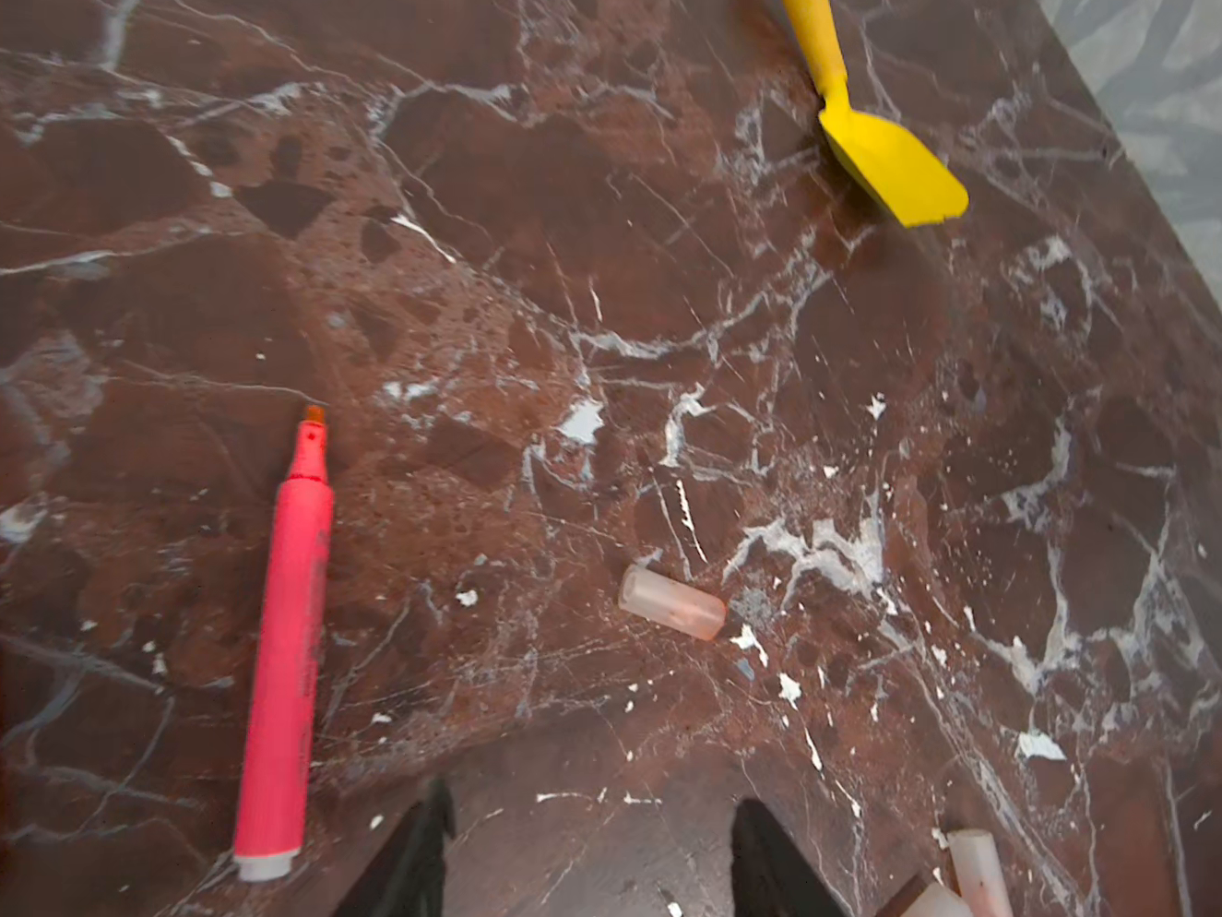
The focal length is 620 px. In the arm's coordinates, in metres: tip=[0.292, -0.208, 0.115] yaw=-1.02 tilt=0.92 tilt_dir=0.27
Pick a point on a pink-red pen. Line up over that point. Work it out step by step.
Pink-red pen: at (287, 660)
Where the gripper would land: (461, 804)
Offset right in the picture ≈ -0.053 m
Offset up in the picture ≈ 0.035 m
Picture right, in the arm's axes = (cos(yaw), sin(yaw)) = (cos(-1.02), sin(-1.02)) = (0.523, -0.852)
Picture up, in the arm's axes = (-sin(yaw), cos(yaw)) = (0.852, 0.523)
Move = offset right · picture right + offset up · picture up = -0.053 · (0.523, -0.852) + 0.035 · (0.852, 0.523) = (0.002, 0.063) m
Target = tip + move = (0.292, -0.208) + (0.002, 0.063) = (0.294, -0.145) m
Distance to move = √(0.002² + 0.063²) = 0.063 m
Already lined up (within 0.02 m)? 0.063 ≥ 0.02, so no
